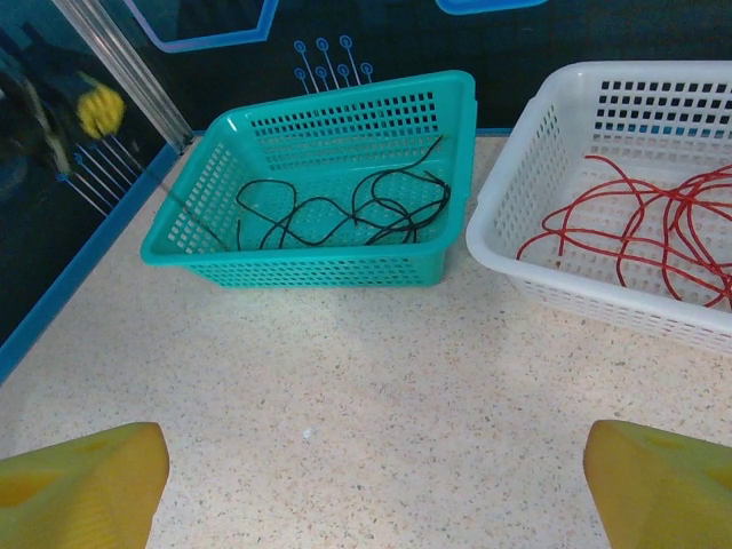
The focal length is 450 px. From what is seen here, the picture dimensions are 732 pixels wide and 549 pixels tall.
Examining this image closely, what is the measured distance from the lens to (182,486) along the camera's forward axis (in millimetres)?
430

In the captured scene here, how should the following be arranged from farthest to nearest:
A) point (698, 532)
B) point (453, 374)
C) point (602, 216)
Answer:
1. point (602, 216)
2. point (453, 374)
3. point (698, 532)

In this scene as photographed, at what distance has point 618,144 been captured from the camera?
0.47 m

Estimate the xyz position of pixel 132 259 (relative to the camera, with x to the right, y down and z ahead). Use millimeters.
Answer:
(-350, -30, 662)

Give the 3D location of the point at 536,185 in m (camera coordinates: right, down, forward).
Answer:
(0.165, -0.091, 0.435)

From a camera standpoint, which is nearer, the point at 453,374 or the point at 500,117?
the point at 453,374

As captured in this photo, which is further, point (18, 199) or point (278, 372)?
point (18, 199)

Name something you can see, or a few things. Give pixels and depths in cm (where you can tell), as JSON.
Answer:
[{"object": "black cables", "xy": [351, 215]}, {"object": "white basket", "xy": [502, 217], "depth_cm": 38.7}]

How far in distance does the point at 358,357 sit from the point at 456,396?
0.11 metres

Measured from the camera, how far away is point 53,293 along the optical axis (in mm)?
691

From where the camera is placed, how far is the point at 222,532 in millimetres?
393

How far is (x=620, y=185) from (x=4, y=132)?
0.59 m

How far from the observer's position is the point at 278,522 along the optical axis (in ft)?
1.26

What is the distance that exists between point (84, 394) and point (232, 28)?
1.724 feet

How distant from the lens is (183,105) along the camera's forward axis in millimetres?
810

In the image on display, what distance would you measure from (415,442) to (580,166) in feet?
1.11

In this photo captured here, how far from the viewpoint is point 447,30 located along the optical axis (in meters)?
0.52

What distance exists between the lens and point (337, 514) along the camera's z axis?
37.3 cm
